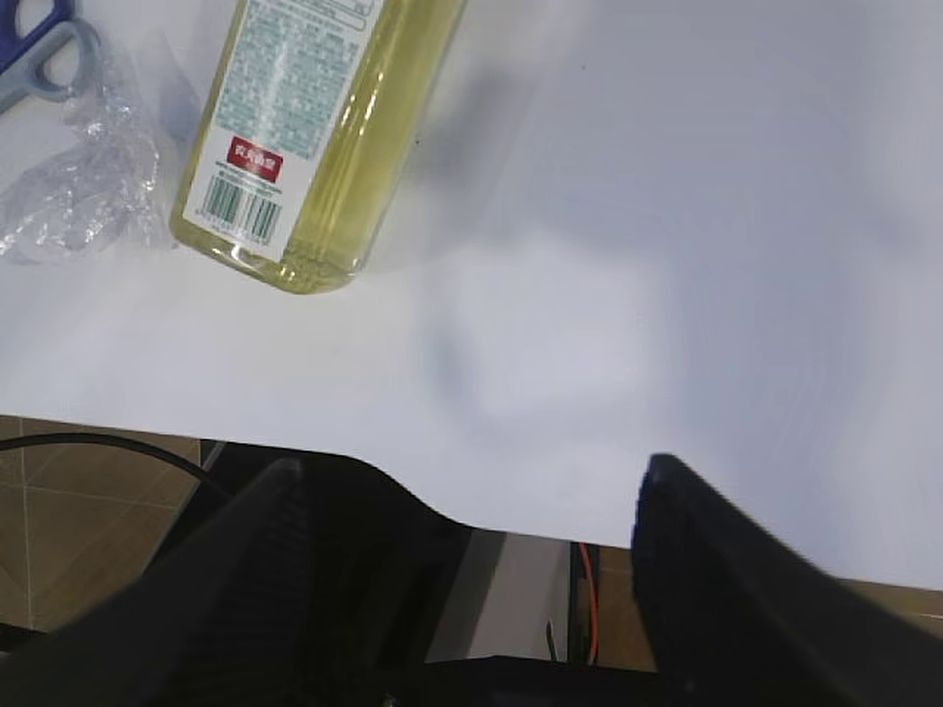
**Work out whether, in its camera frame, the gripper shifts up or down to point straight at the bottle at pixel <317, 131>. Return JSON.**
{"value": "up"}

**Suppose you drive the end effector forward by 320 millimetres. Would you still come up short of the bottle at pixel <317, 131>? Return JSON.**
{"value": false}

**Need the left-right offset of the bottle at pixel <317, 131> wrt the fingertips. [mm] Return JSON. Use signs: + is left.**
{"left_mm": 45}

